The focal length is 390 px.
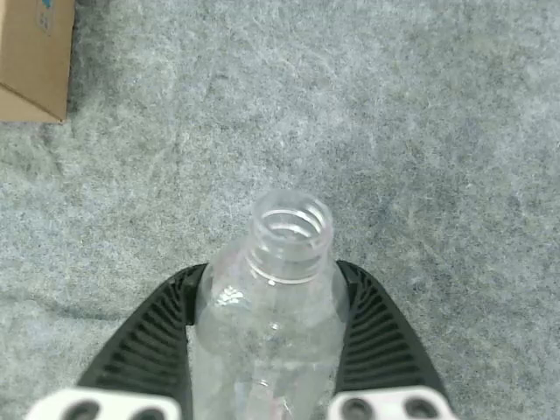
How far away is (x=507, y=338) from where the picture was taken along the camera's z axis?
188mm

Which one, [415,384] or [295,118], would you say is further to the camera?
[295,118]

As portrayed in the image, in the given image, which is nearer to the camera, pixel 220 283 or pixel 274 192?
pixel 220 283

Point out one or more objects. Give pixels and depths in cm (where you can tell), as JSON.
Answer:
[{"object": "clear bottle", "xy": [282, 254]}, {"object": "box", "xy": [35, 52], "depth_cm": 16.5}]

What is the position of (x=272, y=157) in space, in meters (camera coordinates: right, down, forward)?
(-0.008, -0.026, 0.194)

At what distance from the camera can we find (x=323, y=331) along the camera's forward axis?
0.384 ft

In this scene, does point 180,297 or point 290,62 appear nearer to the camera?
point 180,297

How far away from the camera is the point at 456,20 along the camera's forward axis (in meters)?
0.20

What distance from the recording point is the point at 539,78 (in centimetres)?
19.7

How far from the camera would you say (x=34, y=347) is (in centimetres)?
18.7

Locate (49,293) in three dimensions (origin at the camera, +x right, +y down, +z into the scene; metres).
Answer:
(-0.114, 0.040, 0.189)

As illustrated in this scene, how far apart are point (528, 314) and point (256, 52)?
18.3 cm

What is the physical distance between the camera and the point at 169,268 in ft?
0.62

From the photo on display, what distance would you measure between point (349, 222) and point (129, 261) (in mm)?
107

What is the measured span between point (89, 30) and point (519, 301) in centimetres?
24.9

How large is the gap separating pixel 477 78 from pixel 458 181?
5.3cm

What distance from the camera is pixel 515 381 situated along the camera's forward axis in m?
0.19

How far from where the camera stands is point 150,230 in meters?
0.19
